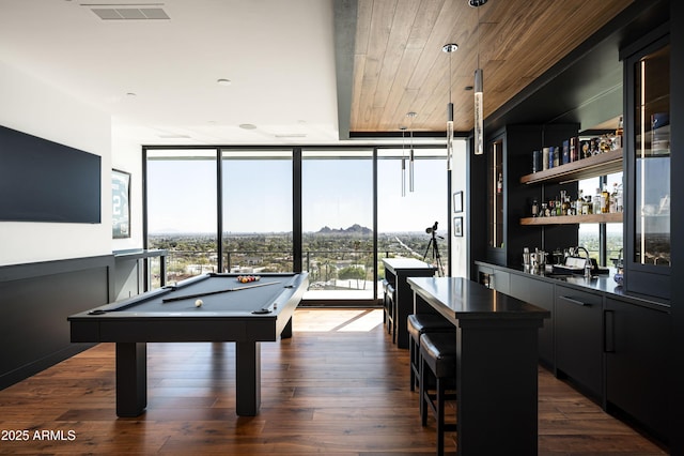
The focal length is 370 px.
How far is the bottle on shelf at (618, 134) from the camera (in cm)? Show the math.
Opposite edges: (619, 116), (617, 148)
True size: about 26.0 cm
Size in pixels = sqrt((619 - 617)^2 + (148 - 116)^2) = 32 px
Distance from the camera = focal length * true size / size in pixels = 370 * 26.0 / 32 = 300.6 cm
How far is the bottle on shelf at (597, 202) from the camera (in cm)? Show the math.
Opposite edges: (597, 188), (597, 213)
True size: about 22.3 cm
Size in pixels = 213 - 188 = 25 px
Distance from the camera = focal length * true size / size in pixels = 370 * 22.3 / 25 = 330.0 cm
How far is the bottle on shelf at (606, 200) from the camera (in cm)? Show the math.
Opposite edges: (605, 189), (605, 213)
True size: about 20.4 cm
Size in pixels = 213 - 189 = 24 px
Distance from the camera = focal length * true size / size in pixels = 370 * 20.4 / 24 = 314.5 cm
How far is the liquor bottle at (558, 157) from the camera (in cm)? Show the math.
Opposite edges: (557, 146), (558, 166)
True size: about 20.2 cm
Size in pixels = sqrt((558 - 557)^2 + (166 - 146)^2) = 20 px
Distance from the camera = focal length * true size / size in pixels = 370 * 20.2 / 20 = 373.7 cm
